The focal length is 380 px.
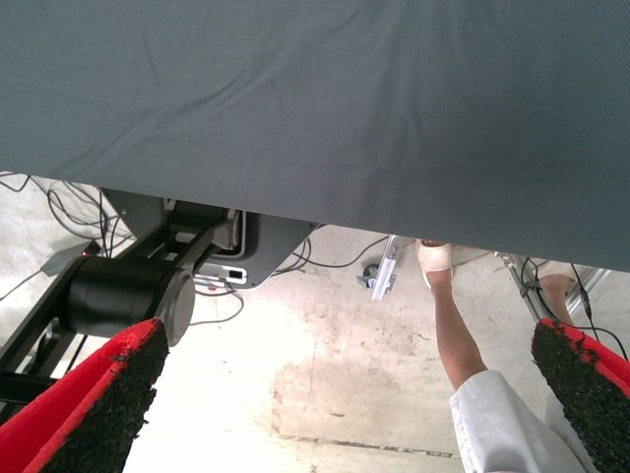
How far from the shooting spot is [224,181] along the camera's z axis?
0.264 m

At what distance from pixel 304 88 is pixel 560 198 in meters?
0.186

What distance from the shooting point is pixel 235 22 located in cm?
20.6

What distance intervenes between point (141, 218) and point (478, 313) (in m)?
1.202

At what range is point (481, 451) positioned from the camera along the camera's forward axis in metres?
0.783

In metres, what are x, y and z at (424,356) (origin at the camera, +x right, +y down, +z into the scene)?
(0.487, 0.508, 1.712)

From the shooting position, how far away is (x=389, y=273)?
4.452 ft

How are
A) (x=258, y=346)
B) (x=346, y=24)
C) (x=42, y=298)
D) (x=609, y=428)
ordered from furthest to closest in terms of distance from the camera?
(x=258, y=346), (x=42, y=298), (x=346, y=24), (x=609, y=428)

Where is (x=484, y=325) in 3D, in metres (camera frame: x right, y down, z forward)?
(0.650, 0.317, 1.462)

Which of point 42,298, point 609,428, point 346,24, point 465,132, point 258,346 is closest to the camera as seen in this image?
point 609,428

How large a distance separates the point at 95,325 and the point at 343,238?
89.5cm

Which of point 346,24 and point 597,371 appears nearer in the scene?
point 597,371

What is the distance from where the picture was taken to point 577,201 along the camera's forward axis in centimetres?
25.6

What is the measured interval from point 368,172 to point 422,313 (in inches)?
54.79

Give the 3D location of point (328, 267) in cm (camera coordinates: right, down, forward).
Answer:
(4.2, 8.8, 141.4)

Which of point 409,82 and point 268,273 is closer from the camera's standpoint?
point 409,82

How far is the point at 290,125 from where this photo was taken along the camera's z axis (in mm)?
239

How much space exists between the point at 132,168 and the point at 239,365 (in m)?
1.678

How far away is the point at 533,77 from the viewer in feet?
0.698

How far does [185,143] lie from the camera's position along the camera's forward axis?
9.82 inches

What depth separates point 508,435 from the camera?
773 millimetres

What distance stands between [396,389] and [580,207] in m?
1.794

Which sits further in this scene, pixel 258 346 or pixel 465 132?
pixel 258 346
